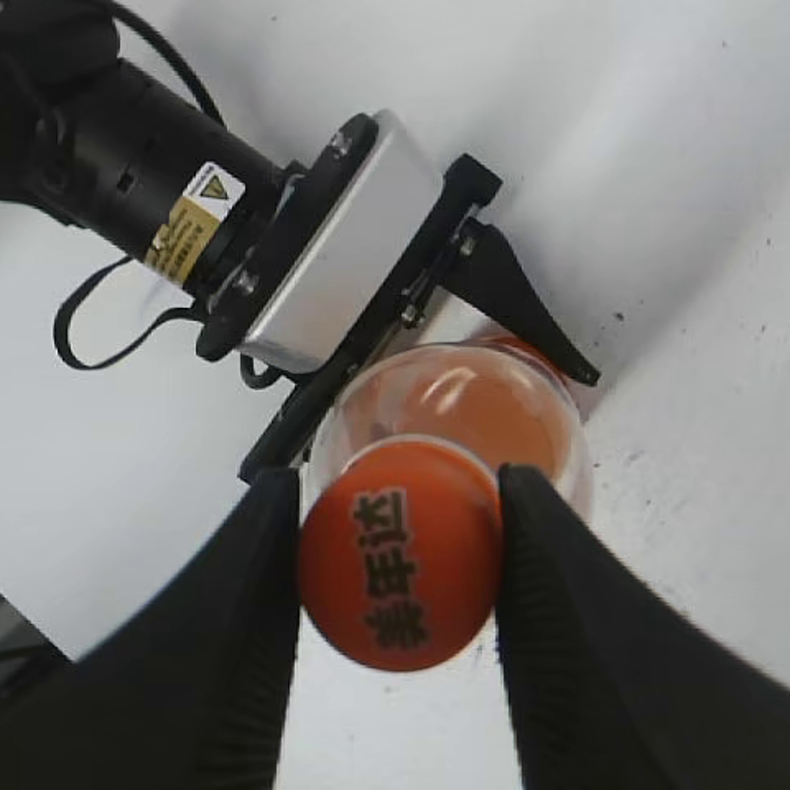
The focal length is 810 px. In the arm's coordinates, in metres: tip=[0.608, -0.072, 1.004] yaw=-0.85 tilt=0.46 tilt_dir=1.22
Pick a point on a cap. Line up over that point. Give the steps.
Cap: at (399, 570)
Where the gripper would land: (402, 533)
Offset right in the picture ≈ 0.002 m
Offset up in the picture ≈ -0.003 m
Picture right, in the arm's axes = (cos(yaw), sin(yaw)) = (cos(-0.85), sin(-0.85)) = (0.660, -0.751)
Picture up, in the arm's axes = (-sin(yaw), cos(yaw)) = (0.751, 0.660)
Move = offset right × picture right + offset up × picture up = 0.002 × (0.660, -0.751) + (-0.003) × (0.751, 0.660) = (-0.001, -0.003) m
Goal = tip + move = (0.608, -0.072) + (-0.001, -0.003) = (0.607, -0.075) m
Distance to move = √((-0.001)² + (-0.003)²) = 0.003 m
Already lined up (within 0.02 m)? 0.003 < 0.02, so yes
